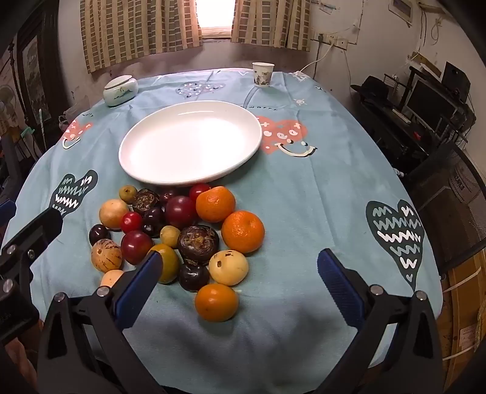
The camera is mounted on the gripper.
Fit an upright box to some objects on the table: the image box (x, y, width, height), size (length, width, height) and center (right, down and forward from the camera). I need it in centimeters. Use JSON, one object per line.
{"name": "pale yellow fruit", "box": [99, 199, 30, 31], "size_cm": [4.0, 3.7, 2.6], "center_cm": [-17.2, 2.5, 20.7]}

